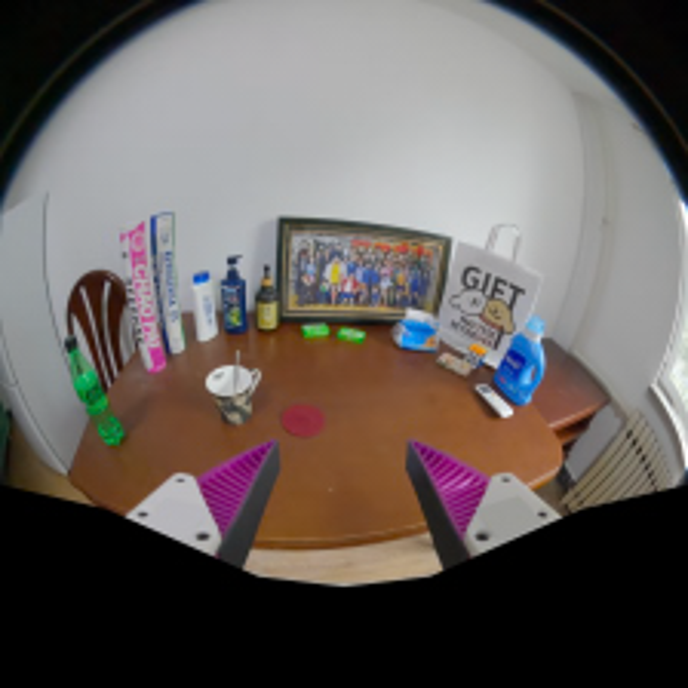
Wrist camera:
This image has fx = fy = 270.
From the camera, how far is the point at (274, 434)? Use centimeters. Roughly 49.9 cm.
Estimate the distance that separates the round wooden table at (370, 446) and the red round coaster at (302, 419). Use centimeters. ~15.2 cm
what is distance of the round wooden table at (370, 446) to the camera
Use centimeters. The depth is 50.1 cm.
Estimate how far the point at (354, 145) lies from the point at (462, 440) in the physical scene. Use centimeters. Close to 92.0 cm.
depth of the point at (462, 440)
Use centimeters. I'd say 52.5 cm.
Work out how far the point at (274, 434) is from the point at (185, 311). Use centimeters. roughly 69.7 cm
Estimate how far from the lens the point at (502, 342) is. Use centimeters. 74.5 cm.
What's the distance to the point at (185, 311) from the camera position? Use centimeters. I'd estimate 90.7 cm.
